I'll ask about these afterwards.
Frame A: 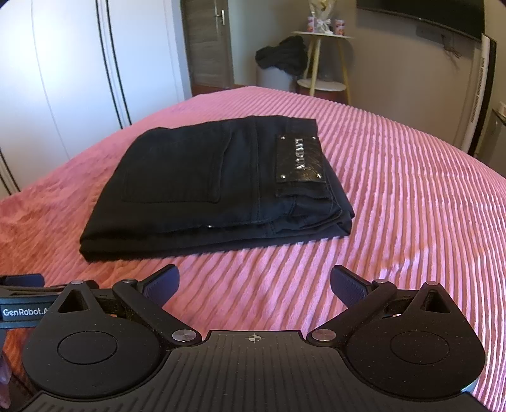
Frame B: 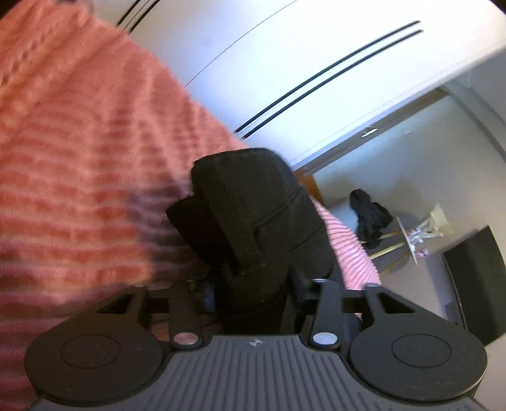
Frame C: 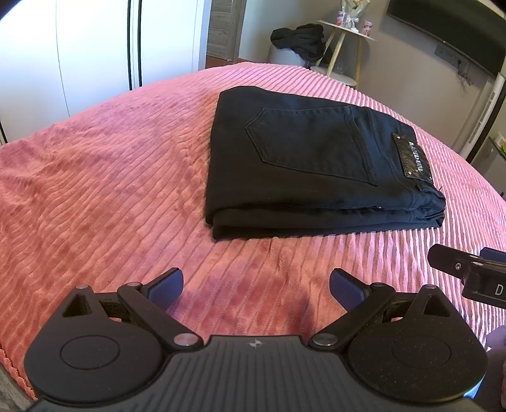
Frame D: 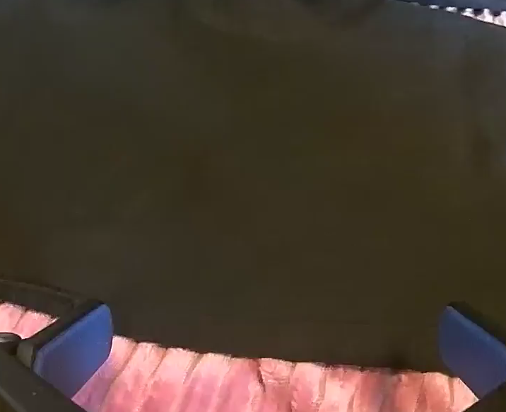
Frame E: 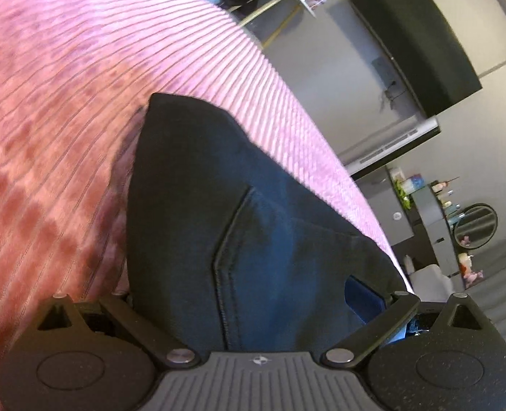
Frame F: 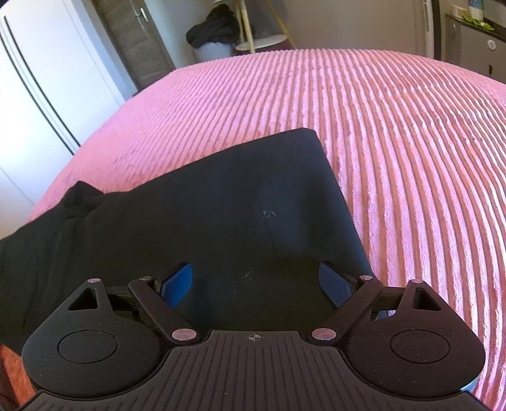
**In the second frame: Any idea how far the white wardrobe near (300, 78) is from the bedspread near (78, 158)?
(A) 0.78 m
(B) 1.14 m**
B

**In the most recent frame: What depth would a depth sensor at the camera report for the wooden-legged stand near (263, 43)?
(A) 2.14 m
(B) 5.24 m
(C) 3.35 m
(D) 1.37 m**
D

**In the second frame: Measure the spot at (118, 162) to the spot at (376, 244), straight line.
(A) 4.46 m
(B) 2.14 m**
B

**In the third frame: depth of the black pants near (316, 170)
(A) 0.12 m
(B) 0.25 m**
B

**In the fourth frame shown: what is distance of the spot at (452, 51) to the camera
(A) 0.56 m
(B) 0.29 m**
B

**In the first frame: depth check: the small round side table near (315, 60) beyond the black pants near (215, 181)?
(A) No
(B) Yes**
B

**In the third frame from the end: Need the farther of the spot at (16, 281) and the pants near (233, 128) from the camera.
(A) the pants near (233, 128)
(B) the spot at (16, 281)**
A

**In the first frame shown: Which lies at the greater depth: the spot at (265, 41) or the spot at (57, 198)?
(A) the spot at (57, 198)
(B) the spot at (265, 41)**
B

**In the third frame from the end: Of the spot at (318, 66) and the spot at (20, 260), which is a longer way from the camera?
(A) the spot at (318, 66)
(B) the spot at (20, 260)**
A

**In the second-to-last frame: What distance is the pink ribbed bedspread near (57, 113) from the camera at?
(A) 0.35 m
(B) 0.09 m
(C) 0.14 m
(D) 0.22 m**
C

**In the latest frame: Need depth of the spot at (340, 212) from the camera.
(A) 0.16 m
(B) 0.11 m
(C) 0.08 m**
A

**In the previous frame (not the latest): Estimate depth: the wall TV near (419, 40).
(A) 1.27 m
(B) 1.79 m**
A

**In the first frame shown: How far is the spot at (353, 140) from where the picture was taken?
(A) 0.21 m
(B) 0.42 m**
B

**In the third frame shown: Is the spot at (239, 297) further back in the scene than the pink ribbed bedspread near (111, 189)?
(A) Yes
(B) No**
B

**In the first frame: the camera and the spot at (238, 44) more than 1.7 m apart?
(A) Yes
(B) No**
A

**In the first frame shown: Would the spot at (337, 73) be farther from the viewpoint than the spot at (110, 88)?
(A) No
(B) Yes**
B

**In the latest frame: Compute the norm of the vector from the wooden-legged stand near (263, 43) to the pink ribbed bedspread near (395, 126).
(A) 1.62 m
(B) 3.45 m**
A

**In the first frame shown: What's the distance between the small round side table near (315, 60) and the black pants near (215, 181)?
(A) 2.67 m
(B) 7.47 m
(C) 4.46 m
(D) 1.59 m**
D

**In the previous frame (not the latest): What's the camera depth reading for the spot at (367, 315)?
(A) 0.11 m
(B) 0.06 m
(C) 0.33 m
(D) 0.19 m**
A

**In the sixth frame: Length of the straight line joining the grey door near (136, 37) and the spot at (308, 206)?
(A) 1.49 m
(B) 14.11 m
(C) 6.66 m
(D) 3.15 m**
D

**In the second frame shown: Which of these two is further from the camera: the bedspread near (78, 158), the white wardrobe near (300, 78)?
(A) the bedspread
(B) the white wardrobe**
B

